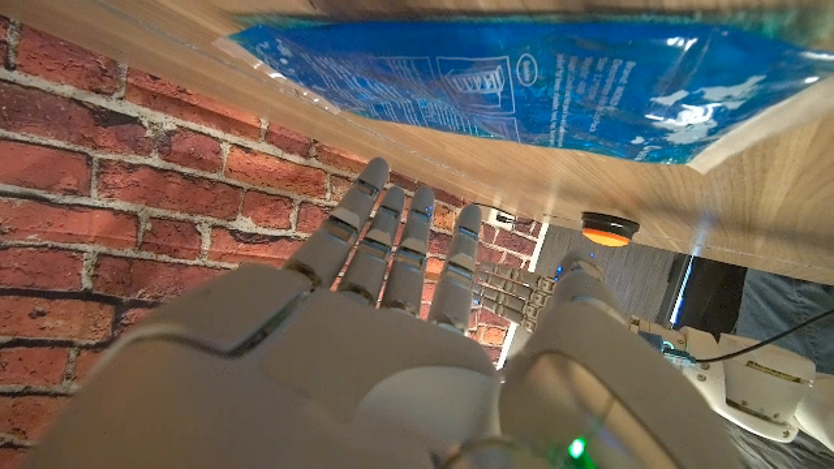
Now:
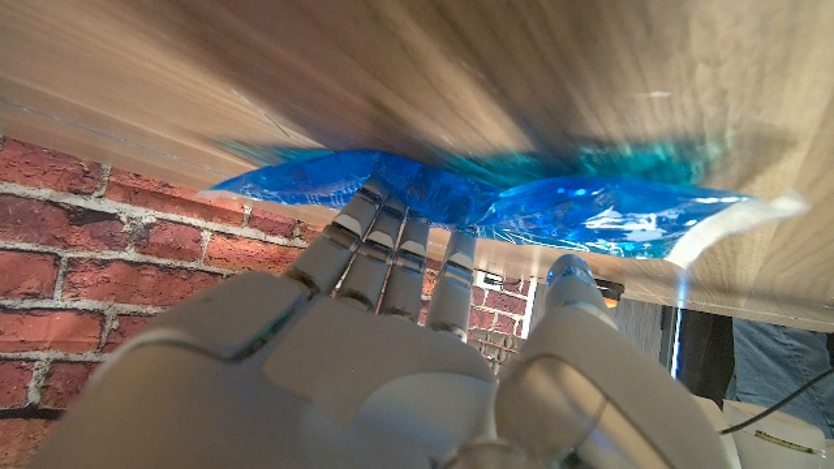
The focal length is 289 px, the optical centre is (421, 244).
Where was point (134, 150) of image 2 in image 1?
[151, 38]
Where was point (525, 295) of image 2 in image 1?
[536, 236]
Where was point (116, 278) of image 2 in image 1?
[144, 182]
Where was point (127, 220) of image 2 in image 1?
[148, 125]
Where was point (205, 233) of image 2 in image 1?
[224, 145]
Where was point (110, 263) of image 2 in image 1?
[137, 168]
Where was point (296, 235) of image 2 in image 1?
[312, 155]
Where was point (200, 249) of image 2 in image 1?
[220, 161]
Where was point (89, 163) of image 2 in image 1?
[106, 60]
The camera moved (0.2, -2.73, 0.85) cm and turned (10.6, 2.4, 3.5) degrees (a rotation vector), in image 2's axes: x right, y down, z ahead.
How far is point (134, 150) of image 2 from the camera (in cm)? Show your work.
Match in image 1: (151, 38)
Lens distortion: small, but non-square pixels can throw off triangulation
Depth by eye ≈ 27.9 cm
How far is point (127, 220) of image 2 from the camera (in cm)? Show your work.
Match in image 1: (148, 125)
Lens distortion: small, but non-square pixels can throw off triangulation
Depth by eye ≈ 46.3 cm
